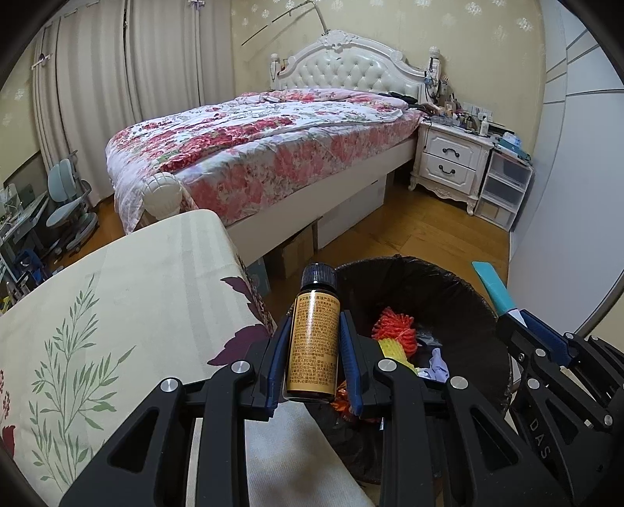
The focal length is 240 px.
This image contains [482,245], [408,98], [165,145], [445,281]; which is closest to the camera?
[445,281]

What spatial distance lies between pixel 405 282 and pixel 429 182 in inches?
60.06

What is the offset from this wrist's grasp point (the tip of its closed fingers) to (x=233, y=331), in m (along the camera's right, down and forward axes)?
(-0.058, 0.016, 0.033)

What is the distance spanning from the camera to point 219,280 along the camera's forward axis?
20.0 cm

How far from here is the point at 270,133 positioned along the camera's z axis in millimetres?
646

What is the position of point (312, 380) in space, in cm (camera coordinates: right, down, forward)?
(0.0, 4.8, 8.8)

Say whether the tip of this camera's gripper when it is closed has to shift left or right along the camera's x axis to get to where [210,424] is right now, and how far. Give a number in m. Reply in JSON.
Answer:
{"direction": "left", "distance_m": 0.027}

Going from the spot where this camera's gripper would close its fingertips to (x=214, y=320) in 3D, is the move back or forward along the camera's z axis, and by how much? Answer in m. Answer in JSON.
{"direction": "forward", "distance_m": 0.038}

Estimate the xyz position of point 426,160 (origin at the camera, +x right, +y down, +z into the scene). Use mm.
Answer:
(788, -710, 1431)

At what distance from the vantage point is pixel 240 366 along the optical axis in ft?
0.244

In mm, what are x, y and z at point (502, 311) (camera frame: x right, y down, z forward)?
(125, 32, 119)

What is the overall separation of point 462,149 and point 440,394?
5.482 ft

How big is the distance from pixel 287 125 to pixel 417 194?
49.10 inches

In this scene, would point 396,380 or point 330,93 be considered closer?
point 396,380

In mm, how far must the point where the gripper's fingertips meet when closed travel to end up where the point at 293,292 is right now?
874

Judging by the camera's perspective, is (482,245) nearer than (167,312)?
No

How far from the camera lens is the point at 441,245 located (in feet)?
3.906

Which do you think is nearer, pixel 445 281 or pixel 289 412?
pixel 289 412

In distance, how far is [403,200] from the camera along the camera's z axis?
1.547 meters

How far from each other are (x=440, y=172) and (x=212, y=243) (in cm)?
164.0

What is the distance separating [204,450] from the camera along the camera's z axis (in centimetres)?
4.0

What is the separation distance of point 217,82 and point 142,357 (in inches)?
128.01

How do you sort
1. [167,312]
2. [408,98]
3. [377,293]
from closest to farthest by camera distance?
[167,312] < [377,293] < [408,98]

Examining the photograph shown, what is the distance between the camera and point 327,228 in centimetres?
113.4

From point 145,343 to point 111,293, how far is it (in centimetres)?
9.0

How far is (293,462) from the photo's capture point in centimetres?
9.9

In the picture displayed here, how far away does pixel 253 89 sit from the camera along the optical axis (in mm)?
2486
